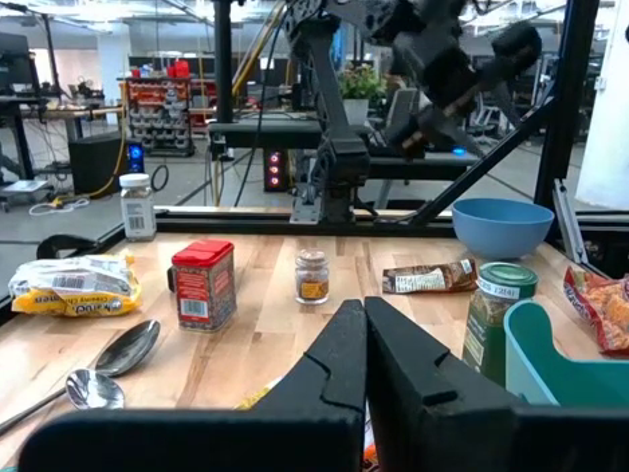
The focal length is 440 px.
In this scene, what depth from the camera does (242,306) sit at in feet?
1.686

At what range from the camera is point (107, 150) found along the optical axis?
4.633m

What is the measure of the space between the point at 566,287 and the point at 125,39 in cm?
496.7

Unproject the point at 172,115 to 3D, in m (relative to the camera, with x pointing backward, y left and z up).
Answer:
(-4.714, 1.534, 1.297)

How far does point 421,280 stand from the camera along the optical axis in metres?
0.562

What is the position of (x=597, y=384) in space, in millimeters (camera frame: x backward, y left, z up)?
(-288, -192, -100)

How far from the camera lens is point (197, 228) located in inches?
30.58

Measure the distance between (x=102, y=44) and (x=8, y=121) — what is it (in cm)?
118.9

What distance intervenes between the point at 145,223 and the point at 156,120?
4420mm

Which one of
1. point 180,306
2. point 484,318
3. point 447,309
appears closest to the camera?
point 484,318

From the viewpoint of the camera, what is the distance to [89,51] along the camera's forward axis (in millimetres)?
4439

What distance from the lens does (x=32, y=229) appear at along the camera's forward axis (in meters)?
3.549

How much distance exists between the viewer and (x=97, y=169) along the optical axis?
456.5 centimetres

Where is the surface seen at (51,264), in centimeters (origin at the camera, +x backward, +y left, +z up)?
(-50.1, 30.3, -3.3)

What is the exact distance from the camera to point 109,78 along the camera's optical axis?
4.536 m

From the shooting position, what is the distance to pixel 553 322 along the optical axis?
0.481m

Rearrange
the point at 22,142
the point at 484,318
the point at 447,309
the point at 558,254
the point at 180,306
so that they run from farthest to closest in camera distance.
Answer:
the point at 22,142
the point at 558,254
the point at 447,309
the point at 180,306
the point at 484,318

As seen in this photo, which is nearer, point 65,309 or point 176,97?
point 65,309

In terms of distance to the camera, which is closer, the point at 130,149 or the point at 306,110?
the point at 306,110

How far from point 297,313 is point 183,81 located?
4.663 m

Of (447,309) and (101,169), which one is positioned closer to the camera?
(447,309)

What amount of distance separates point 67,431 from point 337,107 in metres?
0.744

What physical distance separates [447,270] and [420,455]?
524mm
